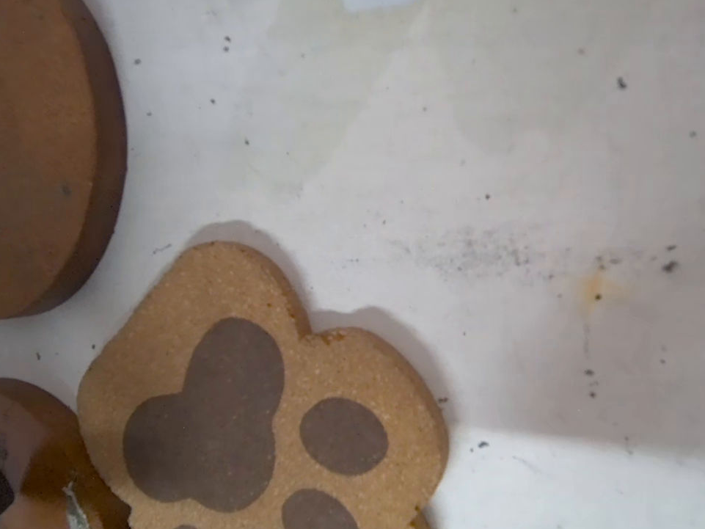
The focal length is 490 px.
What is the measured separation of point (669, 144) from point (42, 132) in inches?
6.57

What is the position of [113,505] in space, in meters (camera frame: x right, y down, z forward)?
(-0.077, 0.074, 0.160)

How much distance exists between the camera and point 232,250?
140 millimetres

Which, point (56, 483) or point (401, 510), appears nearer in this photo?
point (401, 510)

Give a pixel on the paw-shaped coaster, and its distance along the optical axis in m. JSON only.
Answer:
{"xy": [262, 464], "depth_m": 0.135}

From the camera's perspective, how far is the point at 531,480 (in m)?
0.111

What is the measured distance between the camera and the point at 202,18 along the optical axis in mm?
150

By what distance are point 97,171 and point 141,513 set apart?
9.8cm

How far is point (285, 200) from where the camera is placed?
0.140m

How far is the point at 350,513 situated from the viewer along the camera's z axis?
0.124 meters

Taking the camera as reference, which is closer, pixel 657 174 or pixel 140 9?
pixel 657 174

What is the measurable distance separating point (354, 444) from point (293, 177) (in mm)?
68

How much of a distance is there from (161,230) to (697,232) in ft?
0.467

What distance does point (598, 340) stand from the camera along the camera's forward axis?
0.347 ft

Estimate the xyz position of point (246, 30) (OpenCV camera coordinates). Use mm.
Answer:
(-27, -57, 144)

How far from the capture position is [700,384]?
97 millimetres

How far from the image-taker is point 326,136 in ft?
0.442

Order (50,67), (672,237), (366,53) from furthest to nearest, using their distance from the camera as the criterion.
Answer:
(50,67) > (366,53) > (672,237)
